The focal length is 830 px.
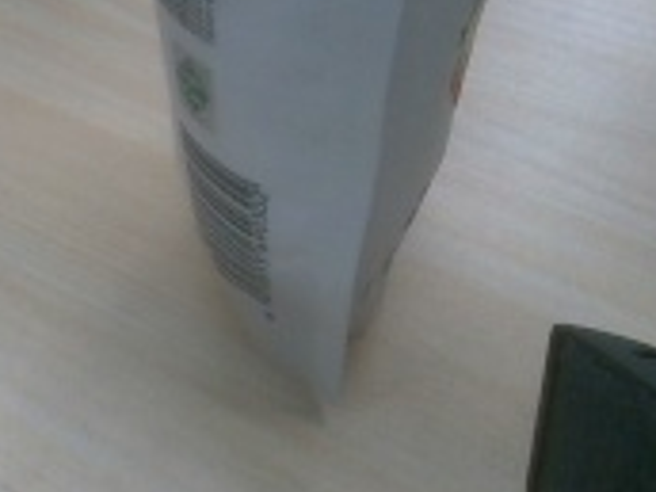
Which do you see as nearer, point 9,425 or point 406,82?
point 406,82

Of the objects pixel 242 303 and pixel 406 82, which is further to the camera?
pixel 242 303

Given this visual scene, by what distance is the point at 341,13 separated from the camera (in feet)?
0.39

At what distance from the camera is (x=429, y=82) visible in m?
0.13

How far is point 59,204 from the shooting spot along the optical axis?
199mm

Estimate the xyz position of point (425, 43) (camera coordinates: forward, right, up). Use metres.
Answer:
(0.125, 0.013, 0.028)

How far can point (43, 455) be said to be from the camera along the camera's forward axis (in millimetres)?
151

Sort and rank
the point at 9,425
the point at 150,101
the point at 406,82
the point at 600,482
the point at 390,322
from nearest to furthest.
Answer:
the point at 600,482 < the point at 406,82 < the point at 9,425 < the point at 390,322 < the point at 150,101

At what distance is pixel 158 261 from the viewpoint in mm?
189

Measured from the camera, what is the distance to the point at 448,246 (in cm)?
20.2

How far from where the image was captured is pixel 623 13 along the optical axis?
0.28 m

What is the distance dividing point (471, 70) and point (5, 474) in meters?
0.17

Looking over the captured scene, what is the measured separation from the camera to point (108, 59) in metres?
0.24

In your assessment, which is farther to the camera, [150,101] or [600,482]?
[150,101]

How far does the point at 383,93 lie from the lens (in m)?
0.12

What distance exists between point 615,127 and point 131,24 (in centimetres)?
14.0

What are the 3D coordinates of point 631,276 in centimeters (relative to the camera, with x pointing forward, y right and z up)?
(20.1, 6.6, -0.7)

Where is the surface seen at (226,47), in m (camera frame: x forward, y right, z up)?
(0.129, -0.016, 0.030)

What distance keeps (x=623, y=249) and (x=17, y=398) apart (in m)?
0.14

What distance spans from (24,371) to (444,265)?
0.318 feet

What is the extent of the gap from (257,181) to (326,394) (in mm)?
48

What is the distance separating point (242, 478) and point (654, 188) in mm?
129

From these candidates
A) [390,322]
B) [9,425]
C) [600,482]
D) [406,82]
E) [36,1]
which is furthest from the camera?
[36,1]
